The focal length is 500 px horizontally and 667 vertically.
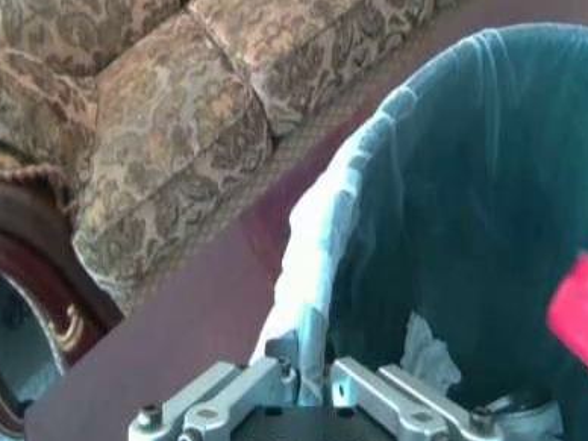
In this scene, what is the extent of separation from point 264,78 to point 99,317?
634 mm

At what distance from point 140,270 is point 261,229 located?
52.6cm

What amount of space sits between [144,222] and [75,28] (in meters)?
0.64

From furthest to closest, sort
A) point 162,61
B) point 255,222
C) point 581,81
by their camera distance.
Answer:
point 162,61 > point 255,222 > point 581,81

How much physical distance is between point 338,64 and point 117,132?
59.5 cm

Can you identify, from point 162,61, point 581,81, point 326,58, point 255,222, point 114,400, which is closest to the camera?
point 581,81

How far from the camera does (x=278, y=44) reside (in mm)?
1215

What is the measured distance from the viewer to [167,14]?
159.2cm

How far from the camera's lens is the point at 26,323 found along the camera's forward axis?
171.6cm

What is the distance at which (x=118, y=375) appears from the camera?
0.76 metres

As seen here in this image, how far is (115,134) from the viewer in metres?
1.27

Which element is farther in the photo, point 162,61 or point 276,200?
point 162,61

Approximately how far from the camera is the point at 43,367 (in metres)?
1.57

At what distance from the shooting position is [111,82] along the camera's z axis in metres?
1.46

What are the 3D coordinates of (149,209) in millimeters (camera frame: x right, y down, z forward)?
(-351, -21, 1171)

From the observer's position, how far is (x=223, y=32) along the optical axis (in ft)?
4.49

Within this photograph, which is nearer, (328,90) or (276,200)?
(276,200)

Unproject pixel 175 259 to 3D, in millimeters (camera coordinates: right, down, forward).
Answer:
(-307, 74, 1251)

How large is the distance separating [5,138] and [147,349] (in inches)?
25.42

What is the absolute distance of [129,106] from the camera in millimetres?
1326

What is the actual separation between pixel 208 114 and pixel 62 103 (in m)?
0.41

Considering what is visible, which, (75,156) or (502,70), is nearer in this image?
(502,70)

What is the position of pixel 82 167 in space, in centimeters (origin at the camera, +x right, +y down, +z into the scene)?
(-54.4, -10.3, 123.0)
